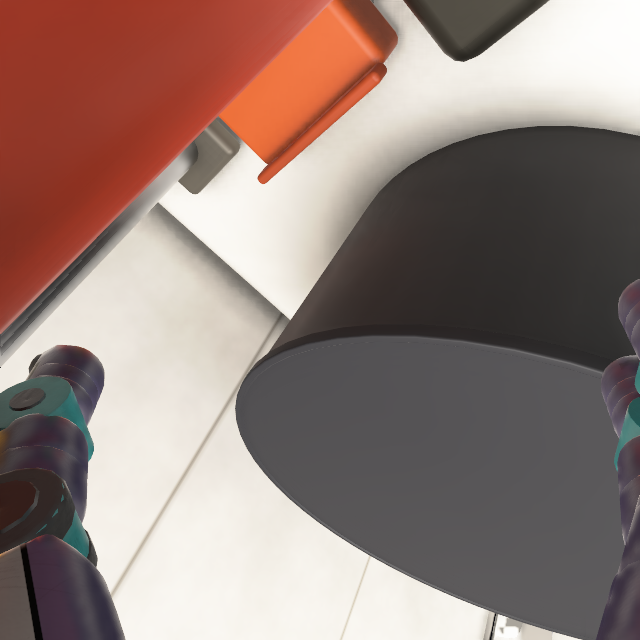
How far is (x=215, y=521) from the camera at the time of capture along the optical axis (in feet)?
2.083

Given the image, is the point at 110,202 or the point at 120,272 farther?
the point at 120,272

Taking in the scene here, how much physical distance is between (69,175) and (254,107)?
41.1 cm

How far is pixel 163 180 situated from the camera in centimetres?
51.0

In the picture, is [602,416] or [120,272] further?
[120,272]

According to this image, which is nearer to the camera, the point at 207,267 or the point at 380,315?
the point at 380,315

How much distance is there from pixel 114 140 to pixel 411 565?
58.1 cm

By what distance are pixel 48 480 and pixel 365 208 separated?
0.492 metres

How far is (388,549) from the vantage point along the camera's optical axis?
55.9 cm

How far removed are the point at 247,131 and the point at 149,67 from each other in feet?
1.354

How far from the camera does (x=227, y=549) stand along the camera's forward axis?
635 mm

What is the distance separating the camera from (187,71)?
9.2cm

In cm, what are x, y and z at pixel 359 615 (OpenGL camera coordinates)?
(5.3, -40.0, -72.0)

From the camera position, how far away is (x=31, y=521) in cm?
7.4

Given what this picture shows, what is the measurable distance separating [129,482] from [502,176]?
19.26 inches

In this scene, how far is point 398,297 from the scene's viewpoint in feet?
1.029

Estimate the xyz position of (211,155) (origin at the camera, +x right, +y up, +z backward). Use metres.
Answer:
(-0.111, 0.169, -0.546)

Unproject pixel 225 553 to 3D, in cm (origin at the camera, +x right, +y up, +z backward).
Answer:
(-11.2, -27.7, -63.2)

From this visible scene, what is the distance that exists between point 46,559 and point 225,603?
0.627 meters

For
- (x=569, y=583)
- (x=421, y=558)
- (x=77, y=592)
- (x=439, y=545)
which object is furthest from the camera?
(x=421, y=558)

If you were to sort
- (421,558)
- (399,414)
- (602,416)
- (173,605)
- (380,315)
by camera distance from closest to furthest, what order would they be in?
(602,416) < (380,315) < (399,414) < (421,558) < (173,605)

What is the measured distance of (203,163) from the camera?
0.559 metres

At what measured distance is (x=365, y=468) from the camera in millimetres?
430
